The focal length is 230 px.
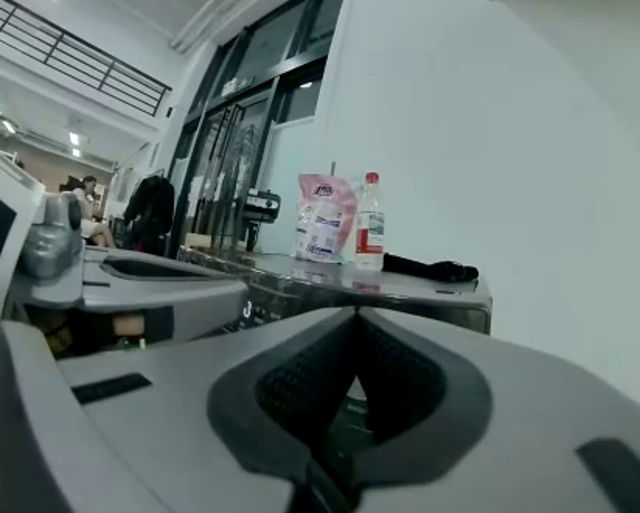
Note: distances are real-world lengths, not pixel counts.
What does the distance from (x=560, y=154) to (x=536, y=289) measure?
517mm

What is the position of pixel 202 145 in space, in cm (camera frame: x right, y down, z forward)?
(-165.2, -141.7, 286.2)

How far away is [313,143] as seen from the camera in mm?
1257

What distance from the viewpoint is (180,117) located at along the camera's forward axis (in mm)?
3273

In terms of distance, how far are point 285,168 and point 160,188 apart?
1.891m

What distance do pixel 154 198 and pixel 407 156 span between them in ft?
9.663

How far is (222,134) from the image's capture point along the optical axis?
2.445 metres

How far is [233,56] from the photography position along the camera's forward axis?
2.800m

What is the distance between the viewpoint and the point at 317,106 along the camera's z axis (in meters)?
1.251

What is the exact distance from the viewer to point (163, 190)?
2.686 metres

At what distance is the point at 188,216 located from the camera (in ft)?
9.077

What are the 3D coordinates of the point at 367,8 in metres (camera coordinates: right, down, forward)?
(0.268, -1.722, 1.051)

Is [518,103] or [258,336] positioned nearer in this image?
[258,336]

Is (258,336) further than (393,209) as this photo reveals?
No

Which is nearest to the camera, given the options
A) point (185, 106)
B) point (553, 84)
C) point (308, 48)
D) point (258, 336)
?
point (258, 336)

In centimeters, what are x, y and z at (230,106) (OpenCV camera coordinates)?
(-115.8, -174.0, 243.7)

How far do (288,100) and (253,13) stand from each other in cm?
240.3

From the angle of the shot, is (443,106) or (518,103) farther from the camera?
(443,106)

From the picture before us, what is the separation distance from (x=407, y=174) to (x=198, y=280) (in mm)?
977

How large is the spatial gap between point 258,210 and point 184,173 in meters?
2.576

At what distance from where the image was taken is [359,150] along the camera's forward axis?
42.26 inches

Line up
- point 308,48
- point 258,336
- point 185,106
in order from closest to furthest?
point 258,336 < point 308,48 < point 185,106

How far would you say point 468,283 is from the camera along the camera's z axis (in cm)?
29.0
